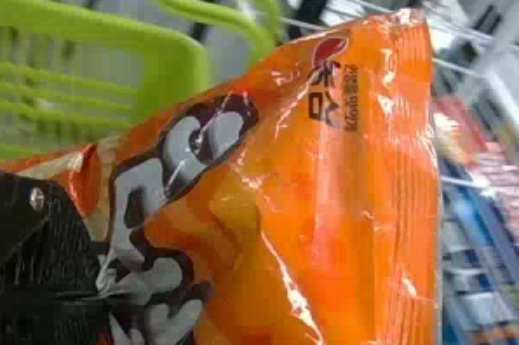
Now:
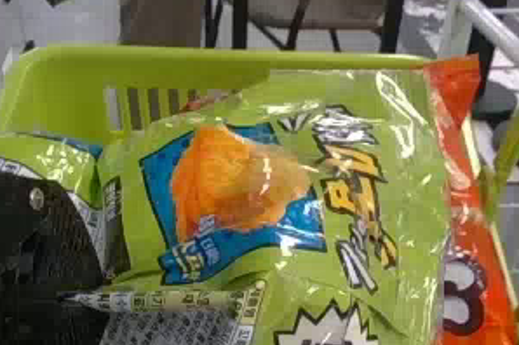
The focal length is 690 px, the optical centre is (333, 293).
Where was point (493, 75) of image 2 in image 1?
[329, 18]
